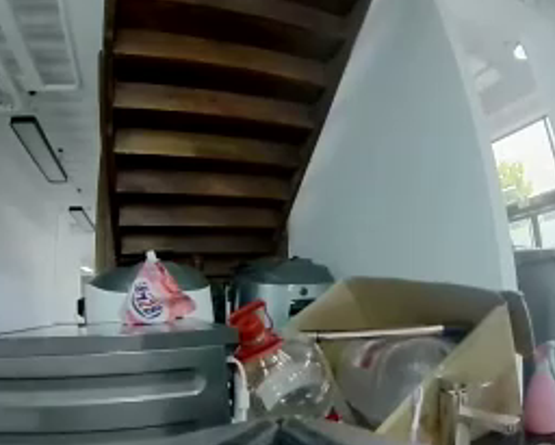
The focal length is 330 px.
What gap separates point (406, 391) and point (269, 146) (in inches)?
67.61

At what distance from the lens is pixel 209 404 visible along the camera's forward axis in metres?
0.505

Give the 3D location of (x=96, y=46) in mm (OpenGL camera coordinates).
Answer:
(-1010, 1019, -1632)

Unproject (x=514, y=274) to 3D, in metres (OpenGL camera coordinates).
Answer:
(0.868, -0.170, -1.029)

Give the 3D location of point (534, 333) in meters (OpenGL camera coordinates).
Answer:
(1.062, -0.426, -1.087)

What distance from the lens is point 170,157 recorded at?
1892mm

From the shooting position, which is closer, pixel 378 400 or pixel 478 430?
pixel 478 430

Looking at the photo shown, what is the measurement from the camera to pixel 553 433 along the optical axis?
480 millimetres

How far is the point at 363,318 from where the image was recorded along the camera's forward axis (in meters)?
1.057

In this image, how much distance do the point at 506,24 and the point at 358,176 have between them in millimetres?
1308

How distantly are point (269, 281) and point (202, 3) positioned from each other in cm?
133.0

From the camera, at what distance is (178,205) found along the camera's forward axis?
220.5cm

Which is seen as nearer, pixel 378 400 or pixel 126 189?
pixel 378 400

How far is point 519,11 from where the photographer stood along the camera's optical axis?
57.96 inches

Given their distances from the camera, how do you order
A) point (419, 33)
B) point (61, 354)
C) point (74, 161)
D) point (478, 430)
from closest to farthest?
point (61, 354), point (478, 430), point (419, 33), point (74, 161)

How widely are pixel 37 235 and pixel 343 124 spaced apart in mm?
3530

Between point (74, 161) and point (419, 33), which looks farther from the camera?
point (74, 161)

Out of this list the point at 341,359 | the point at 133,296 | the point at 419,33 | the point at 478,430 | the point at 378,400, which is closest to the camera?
the point at 478,430

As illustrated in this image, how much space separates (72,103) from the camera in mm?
2259

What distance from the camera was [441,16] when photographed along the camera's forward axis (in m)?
1.288

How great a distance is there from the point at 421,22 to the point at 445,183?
808mm

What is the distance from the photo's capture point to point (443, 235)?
4.180 feet

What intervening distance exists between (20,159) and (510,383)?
394.4 centimetres
